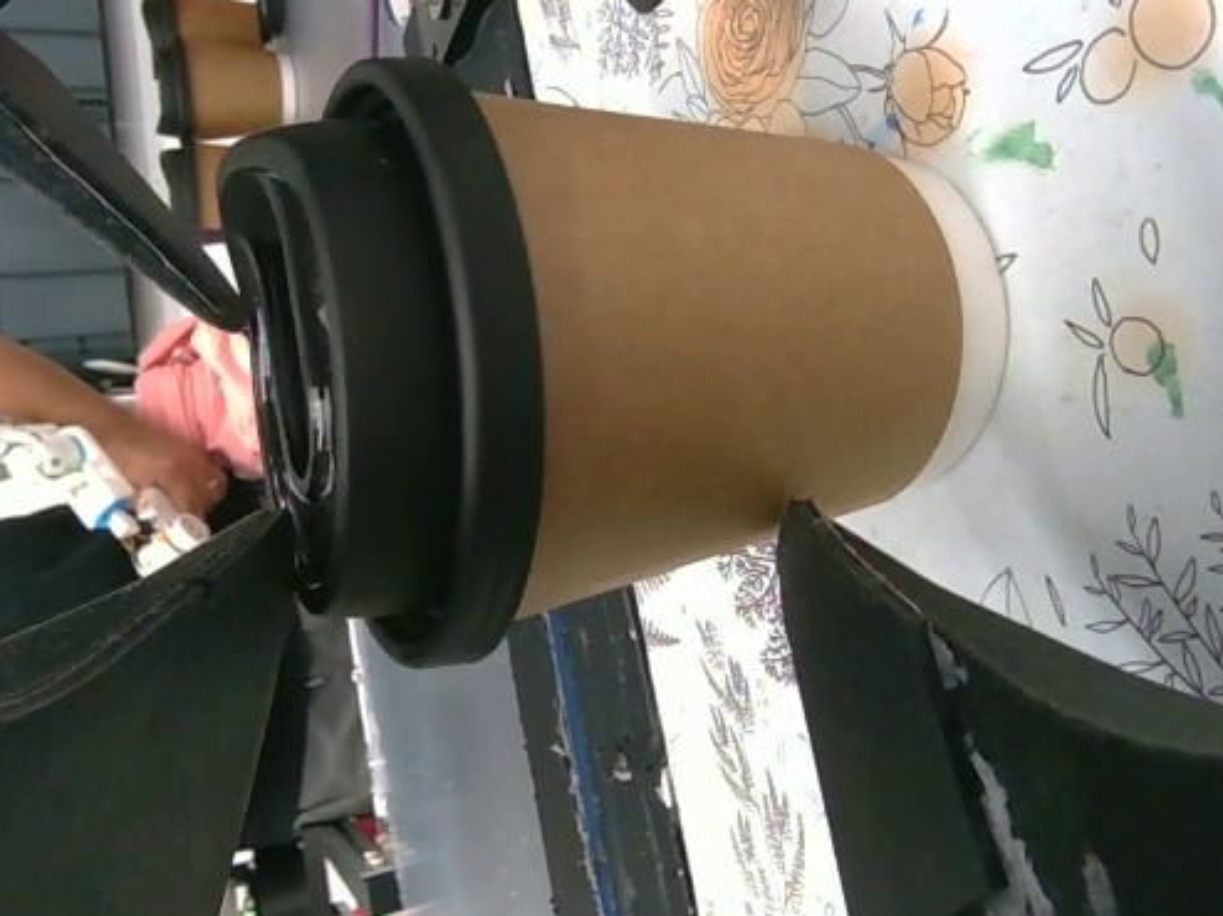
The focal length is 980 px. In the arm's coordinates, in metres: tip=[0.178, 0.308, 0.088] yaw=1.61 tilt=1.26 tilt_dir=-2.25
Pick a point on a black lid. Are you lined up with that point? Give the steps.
Black lid: pixel (367, 216)
Spot straight below the gripper: (918, 481)
Gap right in the image ≈ 0.017 m (as if seen from straight overhead; perspective puts the point's pixel left of the landing spot)
Gap up in the image ≈ 0.047 m
Image right, in the arm's axes = (cos(yaw), sin(yaw)) = (cos(1.61), sin(1.61)) = (-0.039, 0.999)
Image up, in the arm's axes = (-sin(yaw), cos(yaw)) = (-0.999, -0.039)
Move = gap right · image right + gap up · image up = 0.017 · (-0.039, 0.999) + 0.047 · (-0.999, -0.039) = (-0.048, 0.015) m
New position = tip + move = (0.178, 0.308) + (-0.048, 0.015) = (0.130, 0.323) m
Distance to move = √((-0.048)² + 0.015²) = 0.050 m
Lined up (within 0.02 m)? 0.050 ≥ 0.02, so no
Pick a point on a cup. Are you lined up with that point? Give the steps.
Cup: pixel (565, 340)
Spot straight below the gripper: (918, 481)
Gap right in the image ≈ 0.028 m (as if seen from straight overhead; perspective puts the point's pixel left of the landing spot)
Gap up in the image ≈ 0.033 m
Image right, in the arm's axes = (cos(yaw), sin(yaw)) = (cos(1.61), sin(1.61)) = (-0.039, 0.999)
Image up, in the arm's axes = (-sin(yaw), cos(yaw)) = (-0.999, -0.039)
Move = gap right · image right + gap up · image up = 0.028 · (-0.039, 0.999) + 0.033 · (-0.999, -0.039) = (-0.034, 0.027) m
New position = tip + move = (0.178, 0.308) + (-0.034, 0.027) = (0.144, 0.335) m
Distance to move = √((-0.034)² + 0.027²) = 0.043 m
Lined up (within 0.02 m)? 0.043 ≥ 0.02, so no
